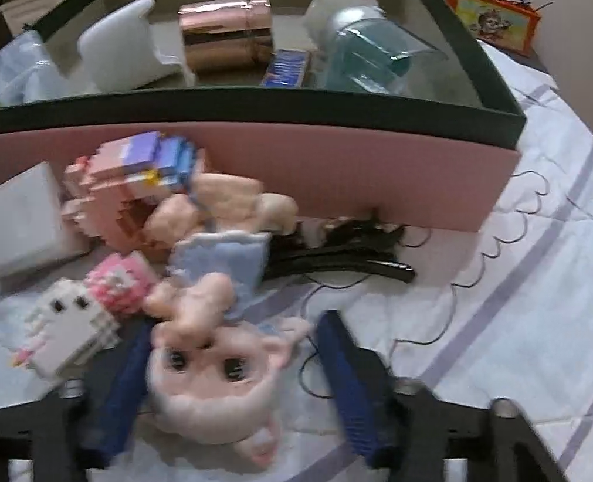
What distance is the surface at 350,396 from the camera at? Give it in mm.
86

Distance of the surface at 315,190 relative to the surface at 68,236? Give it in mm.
98

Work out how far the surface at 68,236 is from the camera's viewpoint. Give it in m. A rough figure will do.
0.12

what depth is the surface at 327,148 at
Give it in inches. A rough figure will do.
5

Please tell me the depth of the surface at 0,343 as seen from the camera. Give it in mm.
109

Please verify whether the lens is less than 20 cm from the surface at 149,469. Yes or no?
Yes

